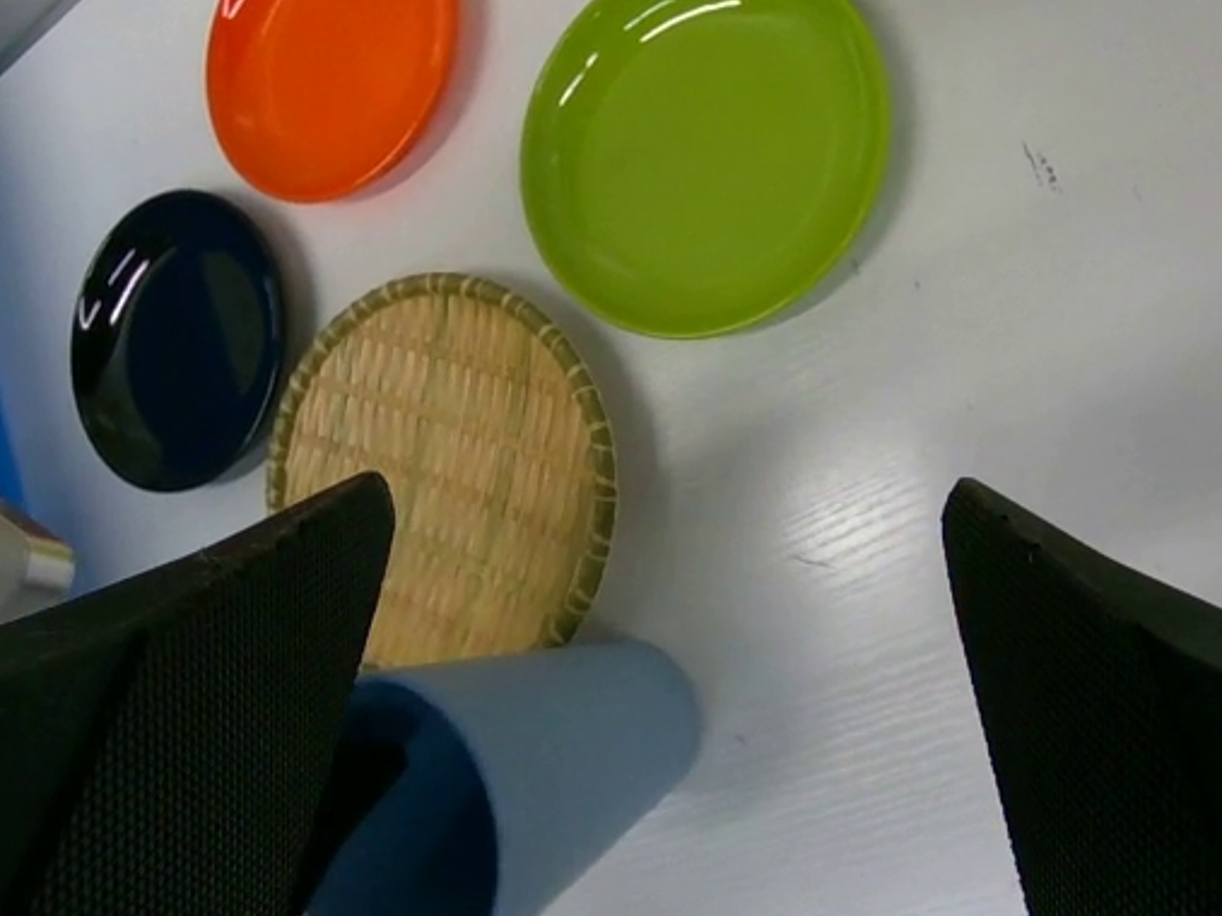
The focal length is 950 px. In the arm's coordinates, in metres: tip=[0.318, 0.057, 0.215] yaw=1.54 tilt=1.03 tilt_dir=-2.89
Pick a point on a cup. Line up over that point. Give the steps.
Cup: at (538, 753)
Where the gripper would land: (933, 483)
Offset right in the image ≈ -0.084 m
Offset up in the image ≈ -0.073 m
Image right, in the arm's axes = (cos(yaw), sin(yaw)) = (cos(1.54), sin(1.54)) = (0.031, 1.000)
Image up, in the arm's axes = (-sin(yaw), cos(yaw)) = (-1.000, 0.031)
Move = offset right × image right + offset up × image up = -0.084 × (0.031, 1.000) + (-0.073) × (-1.000, 0.031) = (0.070, -0.086) m
Goal = tip + move = (0.318, 0.057) + (0.070, -0.086) = (0.388, -0.029) m
Distance to move = √(0.070² + (-0.086)²) = 0.111 m
Lined up before moving (within 0.02 m)? 0.111 ≥ 0.02, so no
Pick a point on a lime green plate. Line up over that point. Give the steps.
Lime green plate: at (705, 155)
Where the gripper would land: (933, 483)
Offset right in the image ≈ -0.082 m
Offset up in the image ≈ 0.125 m
Image right, in the arm's axes = (cos(yaw), sin(yaw)) = (cos(1.54), sin(1.54)) = (0.031, 1.000)
Image up, in the arm's axes = (-sin(yaw), cos(yaw)) = (-1.000, 0.031)
Move = offset right × image right + offset up × image up = -0.082 × (0.031, 1.000) + 0.125 × (-1.000, 0.031) = (-0.128, -0.078) m
Goal = tip + move = (0.318, 0.057) + (-0.128, -0.078) = (0.190, -0.021) m
Distance to move = √((-0.128)² + (-0.078)²) = 0.150 m
Lined up before moving (within 0.02 m)? 0.150 ≥ 0.02, so no
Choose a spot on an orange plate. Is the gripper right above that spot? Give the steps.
Orange plate: at (338, 6)
Where the gripper would land: (933, 483)
Offset right in the image ≈ -0.269 m
Offset up in the image ≈ 0.223 m
Image right, in the arm's axes = (cos(yaw), sin(yaw)) = (cos(1.54), sin(1.54)) = (0.031, 1.000)
Image up, in the arm's axes = (-sin(yaw), cos(yaw)) = (-1.000, 0.031)
Move = offset right × image right + offset up × image up = -0.269 × (0.031, 1.000) + 0.223 × (-1.000, 0.031) = (-0.231, -0.262) m
Goal = tip + move = (0.318, 0.057) + (-0.231, -0.262) = (0.087, -0.205) m
Distance to move = √((-0.231)² + (-0.262)²) = 0.349 m
Lined up (within 0.02 m)? 0.349 ≥ 0.02, so no
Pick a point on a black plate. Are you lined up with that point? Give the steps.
Black plate: at (179, 314)
Where the gripper would land: (933, 483)
Offset right in the image ≈ -0.369 m
Offset up in the image ≈ 0.082 m
Image right, in the arm's axes = (cos(yaw), sin(yaw)) = (cos(1.54), sin(1.54)) = (0.031, 1.000)
Image up, in the arm's axes = (-sin(yaw), cos(yaw)) = (-1.000, 0.031)
Move = offset right × image right + offset up × image up = -0.369 × (0.031, 1.000) + 0.082 × (-1.000, 0.031) = (-0.093, -0.366) m
Goal = tip + move = (0.318, 0.057) + (-0.093, -0.366) = (0.225, -0.309) m
Distance to move = √((-0.093)² + (-0.366)²) = 0.378 m
Lined up (within 0.02 m)? 0.378 ≥ 0.02, so no
